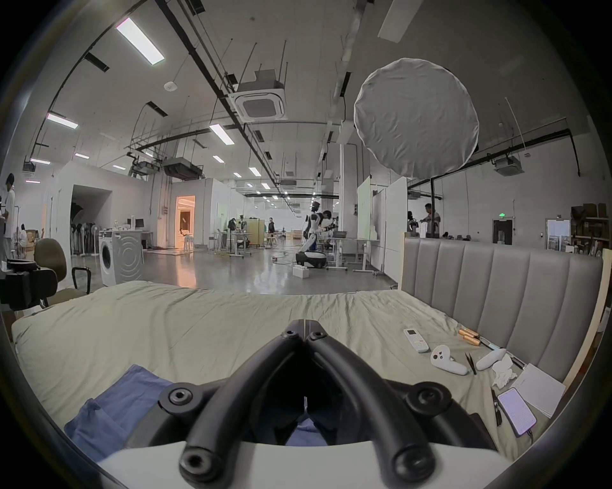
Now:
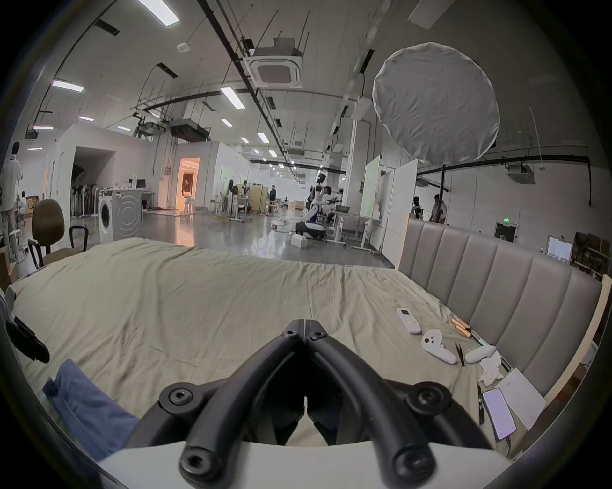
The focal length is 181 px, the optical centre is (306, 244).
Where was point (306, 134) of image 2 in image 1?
[296, 164]
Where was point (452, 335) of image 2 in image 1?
[461, 346]
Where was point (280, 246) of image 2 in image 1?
[282, 278]
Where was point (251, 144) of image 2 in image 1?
[243, 178]
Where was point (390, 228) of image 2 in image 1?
[388, 247]
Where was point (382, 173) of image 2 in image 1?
[374, 193]
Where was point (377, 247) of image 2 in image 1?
[379, 267]
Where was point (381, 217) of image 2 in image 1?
[378, 237]
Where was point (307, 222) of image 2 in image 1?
[306, 251]
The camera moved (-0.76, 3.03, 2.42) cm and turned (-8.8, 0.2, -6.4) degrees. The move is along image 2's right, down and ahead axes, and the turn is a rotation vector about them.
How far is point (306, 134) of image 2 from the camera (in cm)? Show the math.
Match in image 1: (296, 164)
Lens distortion: too large to triangulate
Depth by eye: about 693.5 cm
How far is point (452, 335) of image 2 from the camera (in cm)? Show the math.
Match in image 1: (461, 346)
Lens distortion: too large to triangulate
Depth by eye: about 43.2 cm
